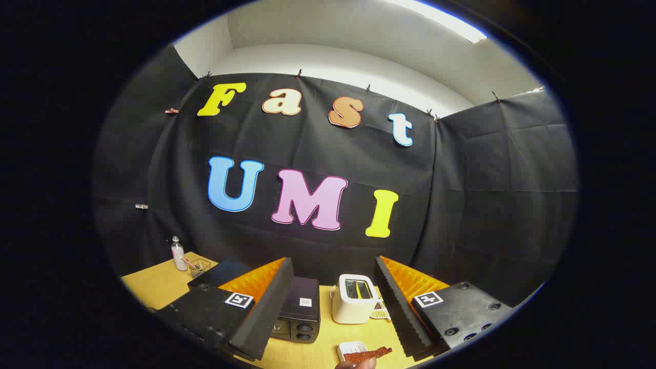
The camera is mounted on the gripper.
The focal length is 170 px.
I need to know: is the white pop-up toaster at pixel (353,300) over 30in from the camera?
No
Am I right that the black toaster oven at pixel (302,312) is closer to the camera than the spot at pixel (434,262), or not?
Yes
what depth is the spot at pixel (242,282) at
3.4in
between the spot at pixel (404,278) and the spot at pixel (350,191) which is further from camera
The spot at pixel (350,191)
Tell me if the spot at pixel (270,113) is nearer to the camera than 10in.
No
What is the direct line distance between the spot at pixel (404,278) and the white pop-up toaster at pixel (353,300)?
16.5in
